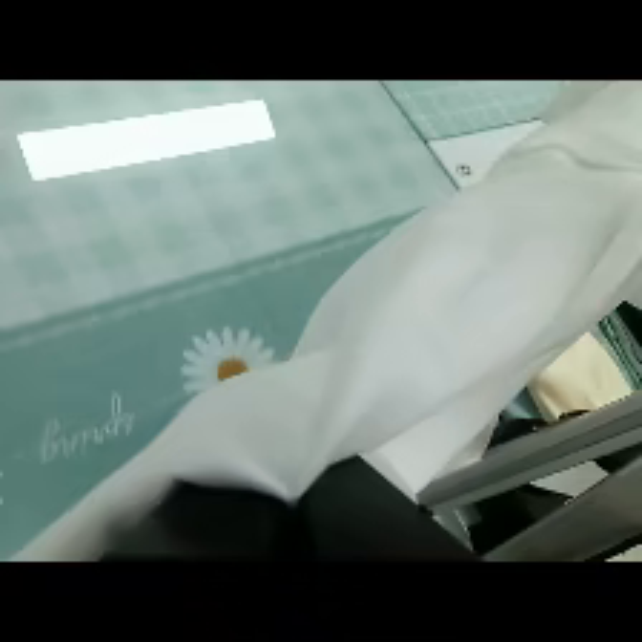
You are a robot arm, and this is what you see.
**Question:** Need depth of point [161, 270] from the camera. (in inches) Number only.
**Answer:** 30.6

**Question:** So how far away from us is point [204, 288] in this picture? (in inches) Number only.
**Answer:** 31.1

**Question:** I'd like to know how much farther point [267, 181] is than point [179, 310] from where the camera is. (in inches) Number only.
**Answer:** 5.6

